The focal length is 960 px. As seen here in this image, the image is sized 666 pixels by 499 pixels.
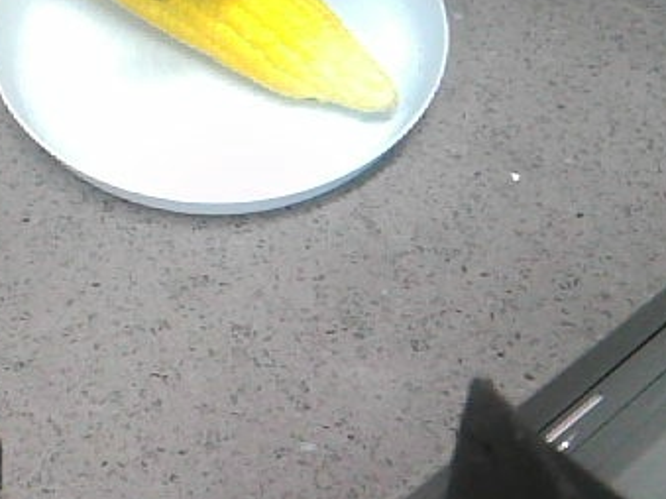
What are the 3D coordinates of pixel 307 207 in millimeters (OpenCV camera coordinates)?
(-10, -16, 359)

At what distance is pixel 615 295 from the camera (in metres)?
0.349

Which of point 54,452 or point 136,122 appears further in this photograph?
point 136,122

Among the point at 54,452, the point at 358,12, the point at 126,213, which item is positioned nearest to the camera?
the point at 54,452

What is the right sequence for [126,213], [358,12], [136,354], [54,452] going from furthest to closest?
[358,12], [126,213], [136,354], [54,452]

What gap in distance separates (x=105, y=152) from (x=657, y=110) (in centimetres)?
21.8

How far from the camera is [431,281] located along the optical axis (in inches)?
13.64

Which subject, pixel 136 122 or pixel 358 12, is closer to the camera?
pixel 136 122

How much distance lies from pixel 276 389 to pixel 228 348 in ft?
0.071

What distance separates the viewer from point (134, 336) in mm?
323

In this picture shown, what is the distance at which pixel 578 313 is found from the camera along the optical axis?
34.4cm

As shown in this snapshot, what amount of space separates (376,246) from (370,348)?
0.042 meters

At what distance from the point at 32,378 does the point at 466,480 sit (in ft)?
0.751

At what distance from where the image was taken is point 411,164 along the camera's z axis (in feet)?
1.231

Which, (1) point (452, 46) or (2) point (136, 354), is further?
(1) point (452, 46)

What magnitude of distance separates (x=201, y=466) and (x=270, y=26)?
16.1 cm

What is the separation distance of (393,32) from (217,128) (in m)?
0.089

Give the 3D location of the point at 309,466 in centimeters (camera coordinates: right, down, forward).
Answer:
(-0.8, 6.8, 30.4)

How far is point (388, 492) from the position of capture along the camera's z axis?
0.302 metres

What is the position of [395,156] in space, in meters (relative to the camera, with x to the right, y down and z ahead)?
(0.024, -0.036, 0.377)

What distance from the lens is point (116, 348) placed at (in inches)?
12.59

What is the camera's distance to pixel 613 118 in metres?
0.396

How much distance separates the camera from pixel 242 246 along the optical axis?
1.138ft
